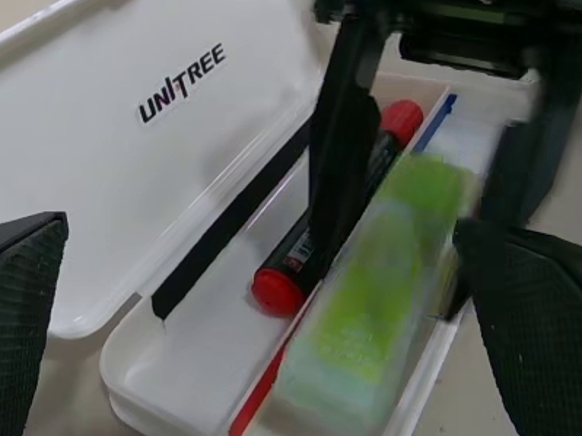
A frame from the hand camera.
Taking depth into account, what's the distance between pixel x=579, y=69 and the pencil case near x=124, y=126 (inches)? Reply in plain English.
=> Between pixel x=579, y=69 and the pencil case near x=124, y=126, the distance is 5.3 inches.
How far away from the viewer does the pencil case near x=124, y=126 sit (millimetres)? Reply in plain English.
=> The pencil case near x=124, y=126 appears at a camera distance of 191 millimetres.
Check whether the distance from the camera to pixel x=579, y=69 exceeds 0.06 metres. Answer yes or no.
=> Yes
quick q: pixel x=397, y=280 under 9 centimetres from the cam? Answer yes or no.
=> No
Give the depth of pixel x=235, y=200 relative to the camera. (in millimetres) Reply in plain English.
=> From the lens, pixel x=235, y=200 is about 223 millimetres away.
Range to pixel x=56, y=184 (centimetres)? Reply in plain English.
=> Pixel x=56, y=184 sits 17.3 centimetres from the camera.
